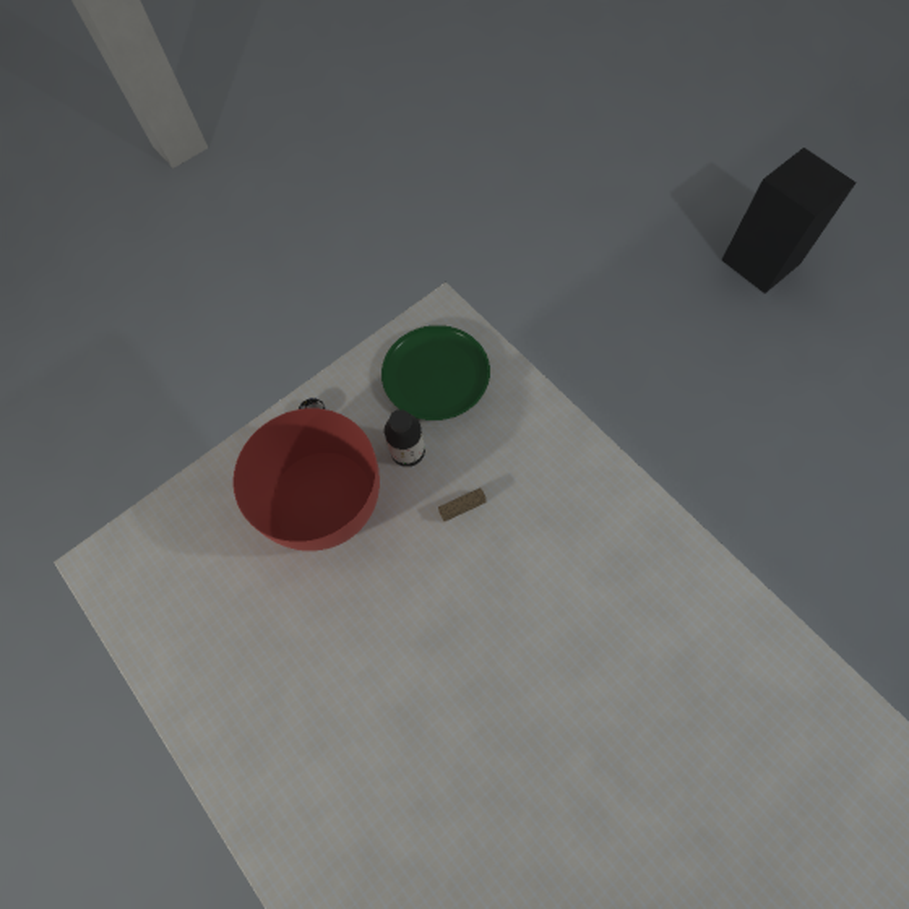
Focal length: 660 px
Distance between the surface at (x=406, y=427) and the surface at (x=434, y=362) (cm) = 20
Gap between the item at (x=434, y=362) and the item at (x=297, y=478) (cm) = 10
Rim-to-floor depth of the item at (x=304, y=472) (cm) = 11
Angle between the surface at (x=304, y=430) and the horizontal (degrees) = 79
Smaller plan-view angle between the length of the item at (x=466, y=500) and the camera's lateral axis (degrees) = 25
